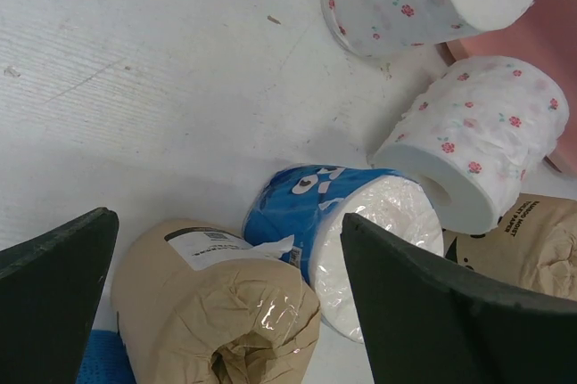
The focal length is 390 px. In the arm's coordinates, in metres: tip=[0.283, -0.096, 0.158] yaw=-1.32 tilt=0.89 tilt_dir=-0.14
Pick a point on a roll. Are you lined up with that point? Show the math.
Roll: at (401, 1)
Where the gripper would land, going straight down: (149, 182)
Offset right in the picture ≈ 0.154 m
Offset up in the picture ≈ 0.126 m
Picture right, in the arm's axes = (cos(yaw), sin(yaw)) = (cos(-1.32), sin(-1.32)) = (0.248, -0.969)
Picture up, in the arm's axes = (-sin(yaw), cos(yaw)) = (0.969, 0.248)
Move = offset right × picture right + offset up × picture up = 0.154 × (0.248, -0.969) + 0.126 × (0.969, 0.248) = (0.160, -0.118) m
New position = tip + move = (0.283, -0.096) + (0.160, -0.118) = (0.443, -0.214) m
Distance to move = √(0.160² + (-0.118)²) = 0.199 m
Lined up (within 0.02 m)? 0.199 ≥ 0.02, so no
